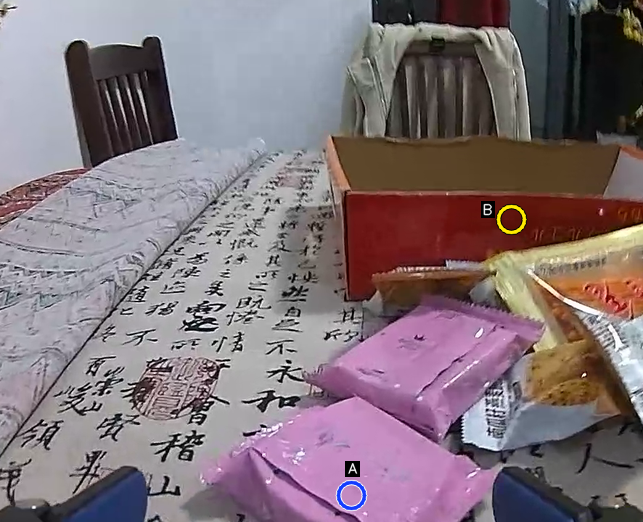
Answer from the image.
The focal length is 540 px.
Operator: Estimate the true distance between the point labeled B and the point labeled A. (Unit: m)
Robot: 0.212
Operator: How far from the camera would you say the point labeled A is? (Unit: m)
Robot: 0.167
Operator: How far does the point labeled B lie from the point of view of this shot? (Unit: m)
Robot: 0.318
